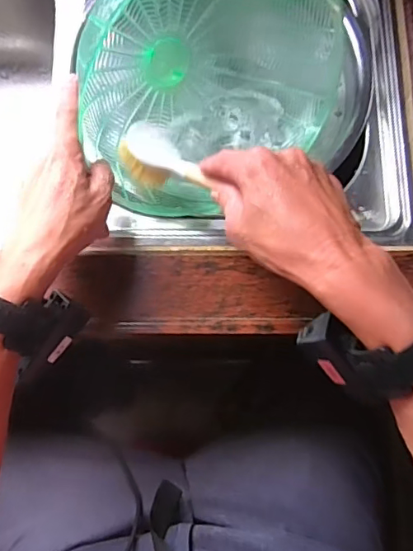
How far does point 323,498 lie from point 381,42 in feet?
1.608

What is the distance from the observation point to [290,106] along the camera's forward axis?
1.881 feet

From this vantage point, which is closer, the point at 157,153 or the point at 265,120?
the point at 157,153

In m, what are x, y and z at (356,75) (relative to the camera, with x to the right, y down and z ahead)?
(0.163, -0.216, 0.574)

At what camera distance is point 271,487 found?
55.9cm

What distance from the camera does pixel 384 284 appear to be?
12.76 inches

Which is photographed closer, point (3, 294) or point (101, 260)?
point (3, 294)

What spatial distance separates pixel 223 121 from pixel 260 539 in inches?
16.98

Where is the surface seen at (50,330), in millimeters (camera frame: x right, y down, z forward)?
(-120, 43, 406)

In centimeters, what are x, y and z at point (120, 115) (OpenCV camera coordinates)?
(-8.7, -16.3, 54.1)

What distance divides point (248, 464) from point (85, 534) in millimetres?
186

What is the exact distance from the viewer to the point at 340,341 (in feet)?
1.216

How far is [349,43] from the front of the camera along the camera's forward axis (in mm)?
585

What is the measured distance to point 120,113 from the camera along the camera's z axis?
0.540 metres

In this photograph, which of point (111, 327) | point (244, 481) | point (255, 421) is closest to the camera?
point (111, 327)

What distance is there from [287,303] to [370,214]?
13.6 centimetres

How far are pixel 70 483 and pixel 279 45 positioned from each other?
54.6 centimetres

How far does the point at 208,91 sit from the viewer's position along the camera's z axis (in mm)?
582

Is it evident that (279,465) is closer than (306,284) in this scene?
No

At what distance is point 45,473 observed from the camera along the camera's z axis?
59.8cm

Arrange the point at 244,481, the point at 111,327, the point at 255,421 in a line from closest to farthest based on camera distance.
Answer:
the point at 111,327 → the point at 244,481 → the point at 255,421

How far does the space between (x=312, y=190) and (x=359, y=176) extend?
214mm

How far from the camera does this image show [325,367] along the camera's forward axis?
1.256 ft
